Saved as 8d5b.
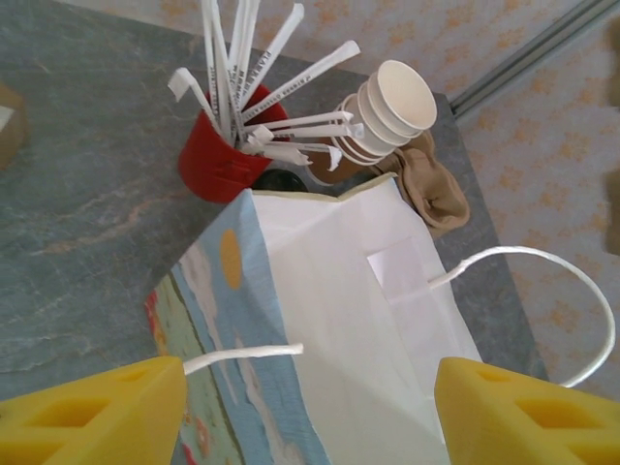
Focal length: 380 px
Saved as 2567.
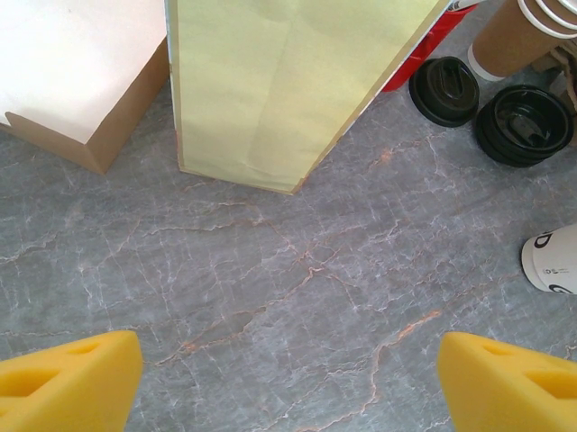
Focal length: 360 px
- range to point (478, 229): 38.4 centimetres
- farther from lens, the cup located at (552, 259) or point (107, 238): the cup located at (552, 259)
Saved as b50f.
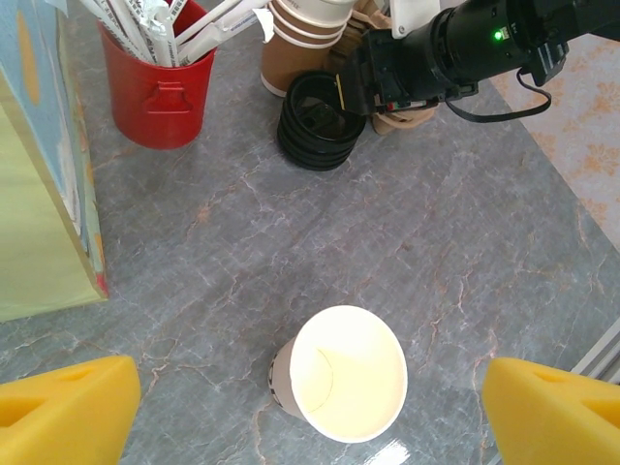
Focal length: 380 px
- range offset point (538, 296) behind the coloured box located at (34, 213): 32.7 centimetres
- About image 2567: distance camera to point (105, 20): 31.4 centimetres
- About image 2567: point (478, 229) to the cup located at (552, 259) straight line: 7.2 centimetres
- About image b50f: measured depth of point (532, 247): 52.9 centimetres
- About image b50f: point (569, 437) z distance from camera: 6.5 centimetres
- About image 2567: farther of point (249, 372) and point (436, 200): point (436, 200)
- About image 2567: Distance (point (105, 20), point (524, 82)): 50.0 centimetres
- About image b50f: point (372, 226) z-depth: 45.0 centimetres
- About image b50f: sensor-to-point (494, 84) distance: 70.3 centimetres
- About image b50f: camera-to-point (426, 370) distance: 40.0 centimetres
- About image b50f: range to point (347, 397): 31.6 centimetres
